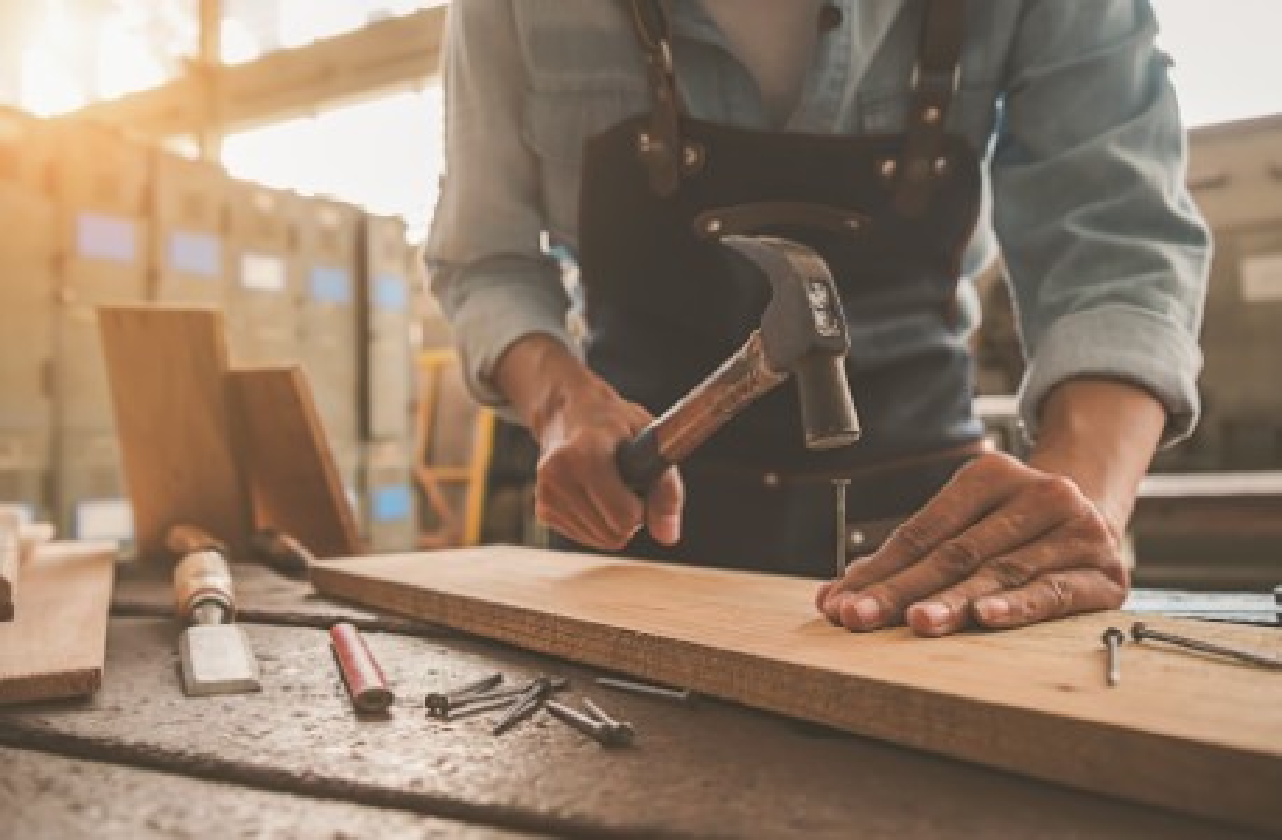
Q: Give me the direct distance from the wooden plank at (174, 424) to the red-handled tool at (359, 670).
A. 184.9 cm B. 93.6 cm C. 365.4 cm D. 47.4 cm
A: B
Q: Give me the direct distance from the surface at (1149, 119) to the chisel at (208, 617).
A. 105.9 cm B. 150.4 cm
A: A
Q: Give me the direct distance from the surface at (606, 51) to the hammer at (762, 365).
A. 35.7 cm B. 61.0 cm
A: B
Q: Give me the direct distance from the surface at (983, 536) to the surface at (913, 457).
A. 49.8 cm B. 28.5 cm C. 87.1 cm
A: A
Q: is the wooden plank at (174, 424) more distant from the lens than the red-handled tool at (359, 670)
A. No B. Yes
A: B
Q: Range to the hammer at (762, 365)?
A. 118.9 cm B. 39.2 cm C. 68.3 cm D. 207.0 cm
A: A
